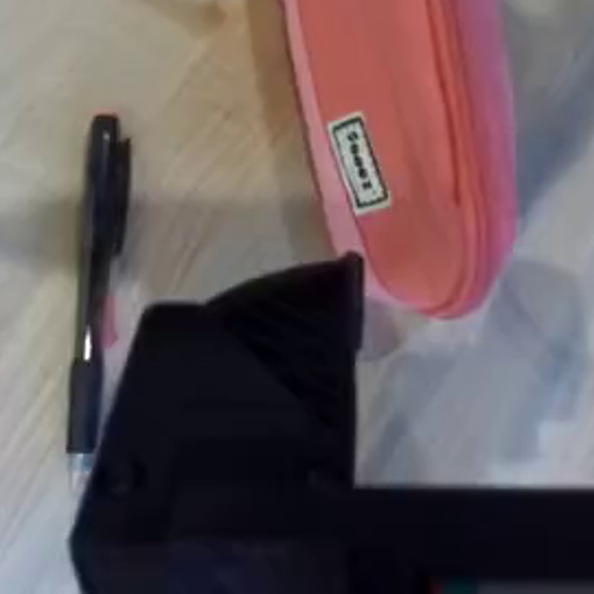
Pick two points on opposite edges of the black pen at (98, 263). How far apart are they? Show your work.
Actual size ≈ 14.1 cm
Opposite edges: (78, 492), (112, 116)
Size in pixels = sqrt((112 - 78)^2 + (492 - 116)^2) = 378 px
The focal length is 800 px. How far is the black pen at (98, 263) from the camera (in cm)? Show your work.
Depth = focal length * actual size / size in pixels = 800 * 14.1 / 378 = 29.8 cm
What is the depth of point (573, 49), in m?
0.36
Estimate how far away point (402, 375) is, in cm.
33.1
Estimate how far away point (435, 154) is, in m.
0.25
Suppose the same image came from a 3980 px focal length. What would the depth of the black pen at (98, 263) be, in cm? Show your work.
Depth = focal length * actual size / size in pixels = 3980 * 14.1 / 378 = 148.5 cm
